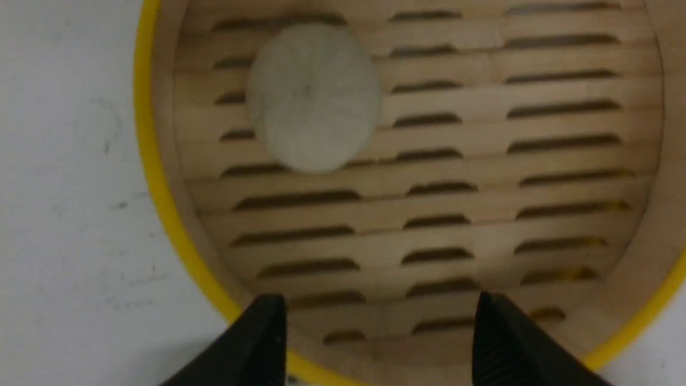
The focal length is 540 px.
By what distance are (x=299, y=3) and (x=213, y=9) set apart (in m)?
0.035

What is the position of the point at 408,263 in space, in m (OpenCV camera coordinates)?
(0.028, 0.030, 0.229)

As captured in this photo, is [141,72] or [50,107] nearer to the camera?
[141,72]

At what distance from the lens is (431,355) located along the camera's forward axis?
22.7 centimetres

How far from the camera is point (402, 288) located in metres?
0.228

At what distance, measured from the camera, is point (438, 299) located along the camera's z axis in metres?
0.229

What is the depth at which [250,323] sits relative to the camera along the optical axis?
0.099 meters

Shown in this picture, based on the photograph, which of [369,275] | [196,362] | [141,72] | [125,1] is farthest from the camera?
[125,1]

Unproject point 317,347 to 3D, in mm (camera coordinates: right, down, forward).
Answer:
(-10, 62, 216)

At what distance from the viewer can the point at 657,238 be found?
0.706 ft

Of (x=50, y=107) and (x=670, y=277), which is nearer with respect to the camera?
(x=670, y=277)

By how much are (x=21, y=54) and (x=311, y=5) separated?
0.442 feet

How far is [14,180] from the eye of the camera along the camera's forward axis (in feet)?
0.814

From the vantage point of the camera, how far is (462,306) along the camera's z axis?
229 mm

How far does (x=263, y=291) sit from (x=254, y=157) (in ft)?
0.181

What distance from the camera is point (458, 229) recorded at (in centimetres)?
22.8

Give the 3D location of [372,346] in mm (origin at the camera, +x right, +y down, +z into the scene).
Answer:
(12, 65, 227)

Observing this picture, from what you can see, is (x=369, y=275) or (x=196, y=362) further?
(x=369, y=275)

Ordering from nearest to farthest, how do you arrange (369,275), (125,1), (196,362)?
(196,362) < (369,275) < (125,1)

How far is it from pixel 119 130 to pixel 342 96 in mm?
116

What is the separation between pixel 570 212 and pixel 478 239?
0.043m

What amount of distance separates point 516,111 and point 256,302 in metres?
0.162

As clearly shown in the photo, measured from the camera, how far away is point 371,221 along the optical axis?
0.741 feet
